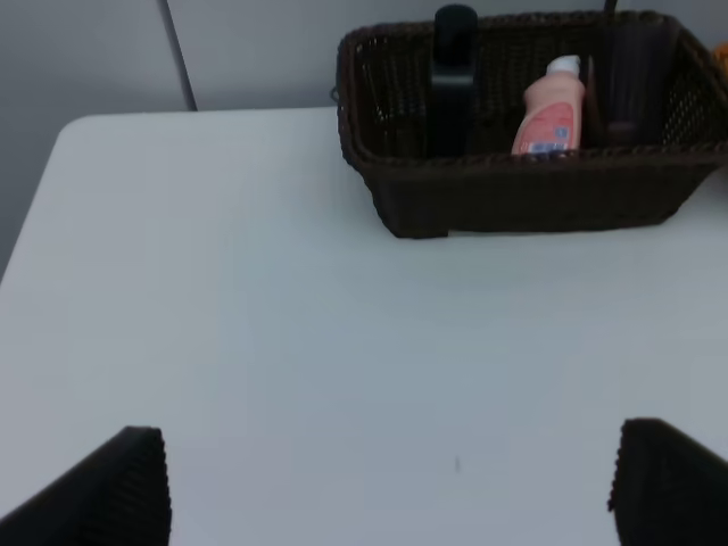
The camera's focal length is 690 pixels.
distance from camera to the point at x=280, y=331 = 52 centimetres
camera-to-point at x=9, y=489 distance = 45 centimetres
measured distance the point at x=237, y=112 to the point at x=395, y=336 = 30 centimetres
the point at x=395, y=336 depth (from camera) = 52 centimetres
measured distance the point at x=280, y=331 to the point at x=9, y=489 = 20 centimetres
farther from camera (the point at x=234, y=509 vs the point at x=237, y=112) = the point at x=237, y=112
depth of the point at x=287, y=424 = 47 centimetres
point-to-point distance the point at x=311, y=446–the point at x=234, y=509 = 6 centimetres
